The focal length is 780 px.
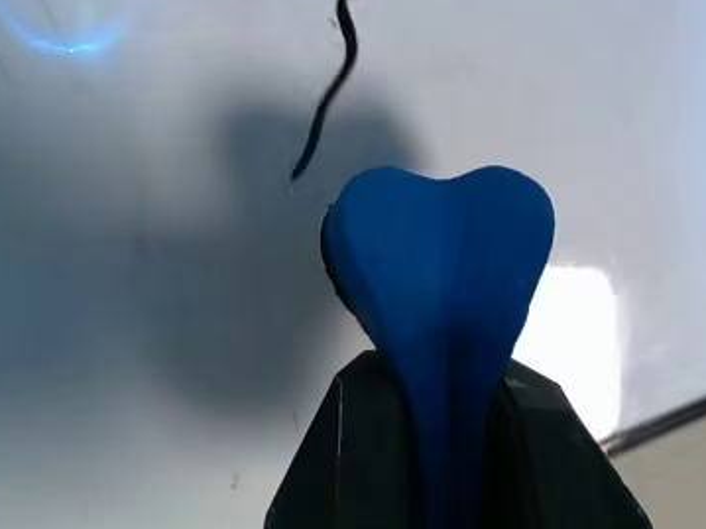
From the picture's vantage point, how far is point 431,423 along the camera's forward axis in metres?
0.104

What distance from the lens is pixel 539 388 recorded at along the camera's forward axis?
0.103 m

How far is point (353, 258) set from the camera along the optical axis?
10.6 centimetres

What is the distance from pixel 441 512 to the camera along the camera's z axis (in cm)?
10.4

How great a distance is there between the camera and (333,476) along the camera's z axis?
89 mm

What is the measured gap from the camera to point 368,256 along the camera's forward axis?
106mm

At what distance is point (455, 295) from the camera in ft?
0.352

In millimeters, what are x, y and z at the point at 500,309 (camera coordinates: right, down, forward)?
(21, 6, 107)

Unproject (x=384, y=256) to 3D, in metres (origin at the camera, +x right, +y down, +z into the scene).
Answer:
(0.004, -0.001, 0.107)

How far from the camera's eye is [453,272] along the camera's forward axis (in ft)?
0.354

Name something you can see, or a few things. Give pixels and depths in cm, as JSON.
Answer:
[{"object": "eraser", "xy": [441, 276], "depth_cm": 10.7}]
